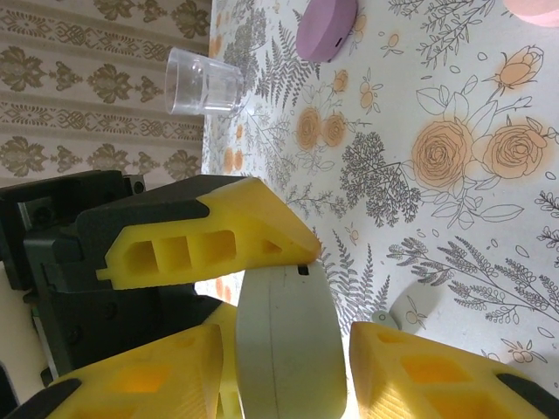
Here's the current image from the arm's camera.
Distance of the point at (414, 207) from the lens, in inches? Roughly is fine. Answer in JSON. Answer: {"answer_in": 9}
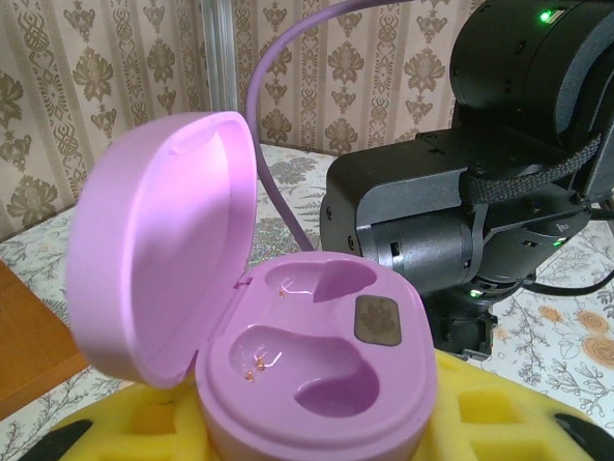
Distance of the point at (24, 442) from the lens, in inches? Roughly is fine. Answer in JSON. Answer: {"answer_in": 11}
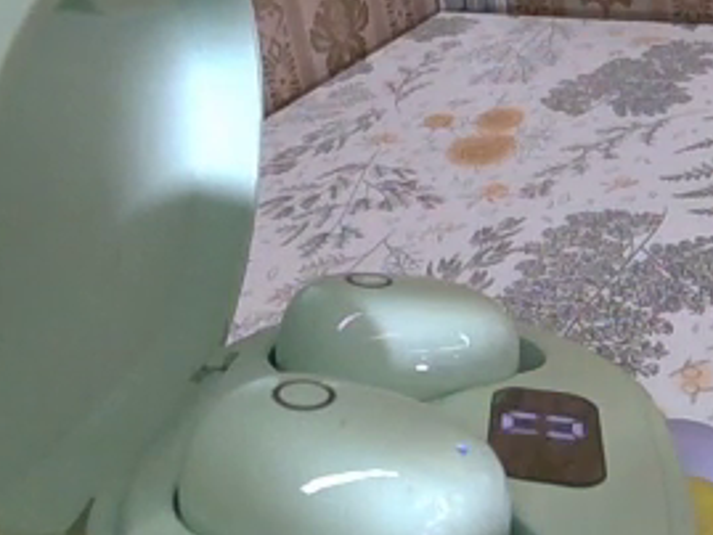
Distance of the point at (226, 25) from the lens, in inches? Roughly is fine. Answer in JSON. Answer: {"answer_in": 4}
